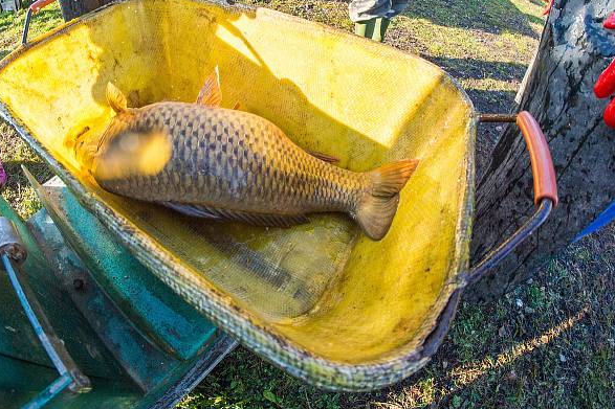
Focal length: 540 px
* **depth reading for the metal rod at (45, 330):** 29.9 inches.
